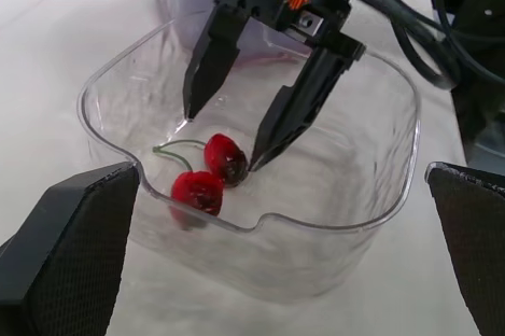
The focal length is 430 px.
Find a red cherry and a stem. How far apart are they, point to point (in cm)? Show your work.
Red cherry: at (224, 157), depth ≈ 25.8 cm
Stem: at (156, 149), depth ≈ 27.9 cm
Gap across the image ≈ 4.6 cm
Depth gap = 27.9 - 25.8 = 2.1 cm
Distance = sqrt(gap across the image^2 + depth gap^2) = sqrt(4.6^2 + 2.1^2) = 5.1 cm
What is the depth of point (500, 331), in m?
0.074
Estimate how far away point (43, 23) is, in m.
0.380
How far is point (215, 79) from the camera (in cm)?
26.1
